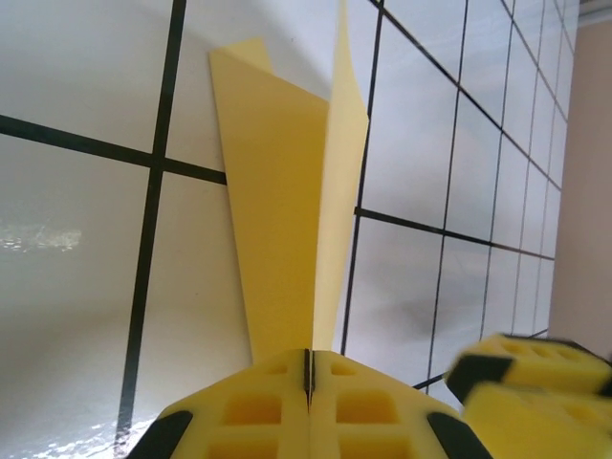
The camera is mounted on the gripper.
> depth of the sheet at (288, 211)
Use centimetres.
14.3 centimetres
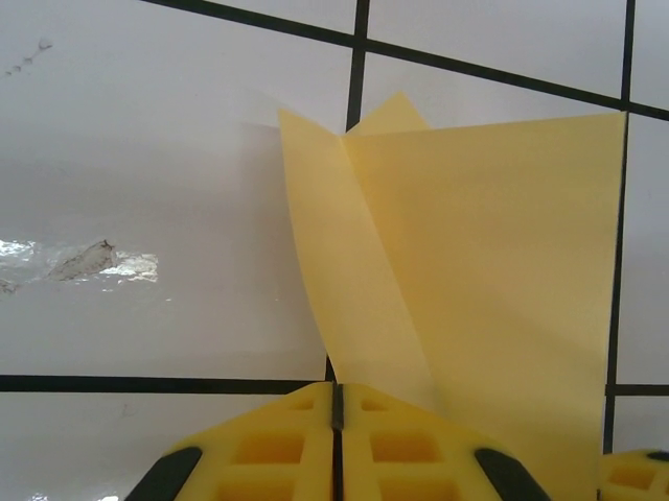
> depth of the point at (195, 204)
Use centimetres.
10.8 centimetres
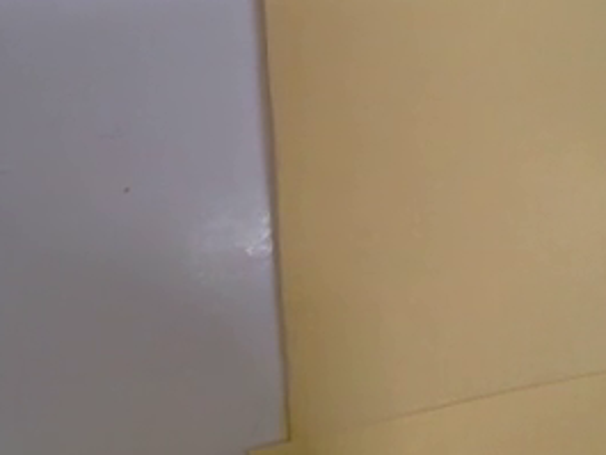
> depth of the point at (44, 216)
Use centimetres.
8.8 centimetres
